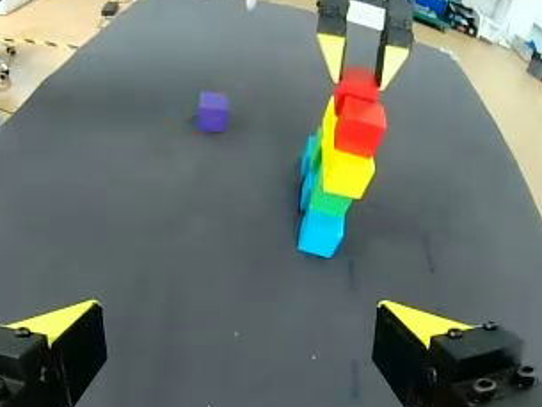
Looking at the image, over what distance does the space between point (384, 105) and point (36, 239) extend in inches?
18.21

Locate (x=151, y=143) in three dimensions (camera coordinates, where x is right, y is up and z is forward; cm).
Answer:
(-12.0, 6.0, 36.2)

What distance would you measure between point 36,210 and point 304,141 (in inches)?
11.20

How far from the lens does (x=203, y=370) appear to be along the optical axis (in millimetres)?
230

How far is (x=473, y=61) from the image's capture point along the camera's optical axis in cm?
304.5

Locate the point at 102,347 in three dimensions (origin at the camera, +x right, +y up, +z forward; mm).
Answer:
(-49, -44, 98)

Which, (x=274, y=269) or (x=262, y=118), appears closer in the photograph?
(x=274, y=269)

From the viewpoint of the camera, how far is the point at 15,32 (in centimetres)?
194.7

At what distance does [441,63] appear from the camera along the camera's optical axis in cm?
69.0

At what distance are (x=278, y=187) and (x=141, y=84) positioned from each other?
0.22 m

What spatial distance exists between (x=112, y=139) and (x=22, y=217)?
12.6 cm

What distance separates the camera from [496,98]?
2.57m

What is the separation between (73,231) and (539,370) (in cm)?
43.8

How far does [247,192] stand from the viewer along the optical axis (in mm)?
345

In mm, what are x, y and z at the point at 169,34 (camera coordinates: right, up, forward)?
(-158, 264, 532)

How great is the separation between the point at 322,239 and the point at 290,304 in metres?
0.06

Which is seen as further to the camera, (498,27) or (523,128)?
(498,27)

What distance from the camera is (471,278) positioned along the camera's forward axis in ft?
1.07

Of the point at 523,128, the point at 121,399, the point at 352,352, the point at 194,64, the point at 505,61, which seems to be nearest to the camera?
the point at 121,399

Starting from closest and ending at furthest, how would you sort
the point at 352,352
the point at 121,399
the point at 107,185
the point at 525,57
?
the point at 121,399, the point at 352,352, the point at 107,185, the point at 525,57

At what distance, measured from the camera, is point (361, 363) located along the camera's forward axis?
253 millimetres

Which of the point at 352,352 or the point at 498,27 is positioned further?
the point at 498,27

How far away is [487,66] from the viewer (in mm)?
3074
